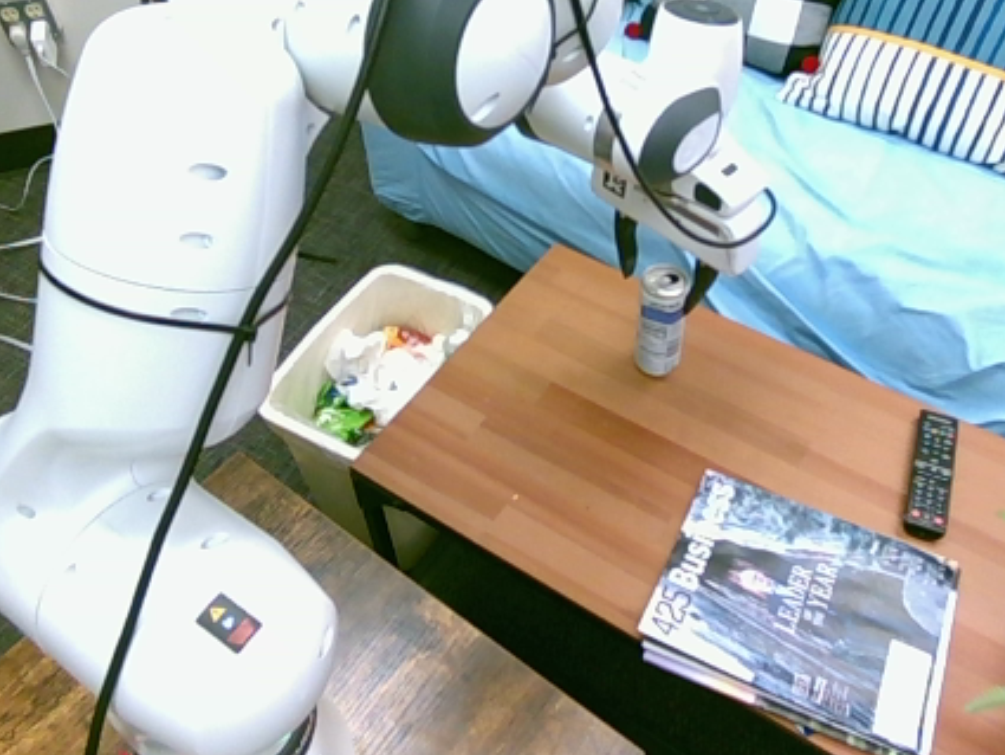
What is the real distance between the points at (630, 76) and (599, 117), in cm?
4.3
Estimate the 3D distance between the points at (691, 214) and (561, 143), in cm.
18.0
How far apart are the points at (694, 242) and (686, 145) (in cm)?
18.1
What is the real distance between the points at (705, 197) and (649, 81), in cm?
15.1
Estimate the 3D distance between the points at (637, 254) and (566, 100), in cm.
29.7
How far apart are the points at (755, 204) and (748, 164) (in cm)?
4.0
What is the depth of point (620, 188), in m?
0.988
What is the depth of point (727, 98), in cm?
83.7
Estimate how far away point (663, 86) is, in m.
0.772
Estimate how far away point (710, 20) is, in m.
0.791
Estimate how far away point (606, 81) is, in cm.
78.6
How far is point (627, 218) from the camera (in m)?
1.016
